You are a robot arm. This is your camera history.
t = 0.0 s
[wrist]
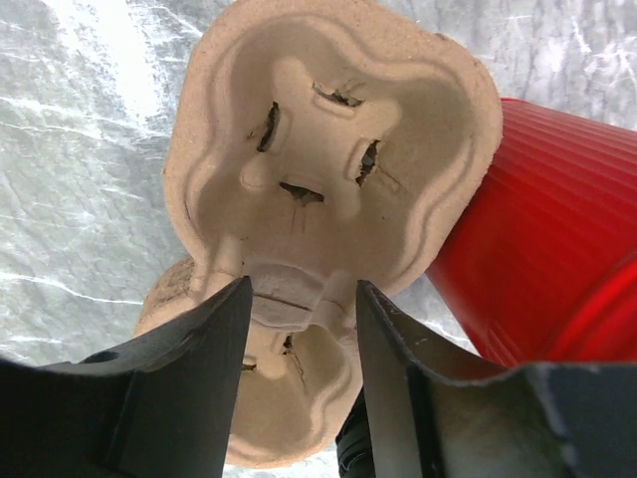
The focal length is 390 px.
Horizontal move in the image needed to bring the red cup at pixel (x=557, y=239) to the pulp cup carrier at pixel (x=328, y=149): left.
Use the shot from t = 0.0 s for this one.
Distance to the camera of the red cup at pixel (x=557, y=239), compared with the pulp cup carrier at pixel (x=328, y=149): closer.
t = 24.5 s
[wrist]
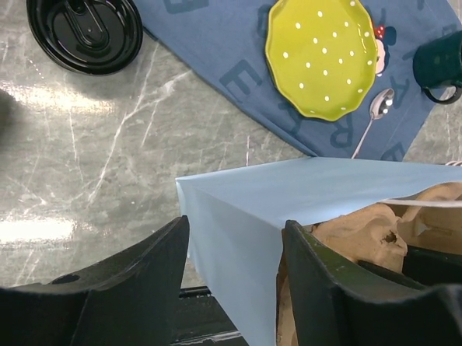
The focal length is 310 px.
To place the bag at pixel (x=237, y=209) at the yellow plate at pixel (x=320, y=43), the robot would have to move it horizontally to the right in the image.
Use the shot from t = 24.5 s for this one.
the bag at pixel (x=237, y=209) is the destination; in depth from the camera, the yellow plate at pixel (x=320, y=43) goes closer
